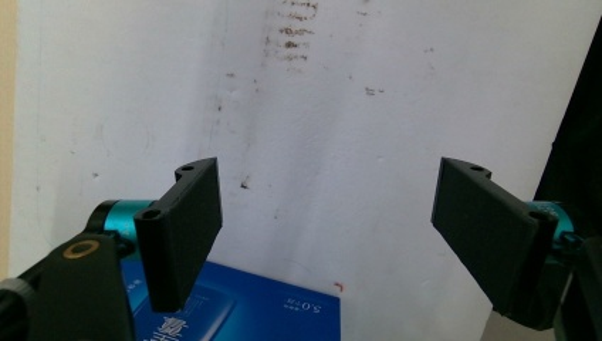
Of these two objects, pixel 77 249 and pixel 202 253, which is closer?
pixel 77 249

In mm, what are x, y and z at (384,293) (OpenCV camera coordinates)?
(81, 119, 299)

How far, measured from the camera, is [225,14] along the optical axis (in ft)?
0.89

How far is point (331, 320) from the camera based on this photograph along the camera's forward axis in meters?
0.27

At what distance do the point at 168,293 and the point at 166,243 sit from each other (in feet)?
0.04

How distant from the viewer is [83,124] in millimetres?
302

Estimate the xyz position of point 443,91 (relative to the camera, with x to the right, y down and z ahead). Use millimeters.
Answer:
(122, -68, 263)

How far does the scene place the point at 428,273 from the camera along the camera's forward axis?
291 mm

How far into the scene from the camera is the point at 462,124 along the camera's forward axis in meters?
0.27

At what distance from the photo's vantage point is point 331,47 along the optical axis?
265mm

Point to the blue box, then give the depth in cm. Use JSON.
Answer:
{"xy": [243, 314], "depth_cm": 24.7}

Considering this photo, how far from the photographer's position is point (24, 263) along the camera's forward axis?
0.34 meters

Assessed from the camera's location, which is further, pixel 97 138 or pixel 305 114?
pixel 97 138

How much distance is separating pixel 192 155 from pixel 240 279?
127 mm

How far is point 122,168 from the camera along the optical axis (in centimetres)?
30.5

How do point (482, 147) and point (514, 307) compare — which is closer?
point (514, 307)

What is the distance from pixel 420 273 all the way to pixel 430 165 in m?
0.10

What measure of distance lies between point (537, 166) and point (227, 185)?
278 millimetres
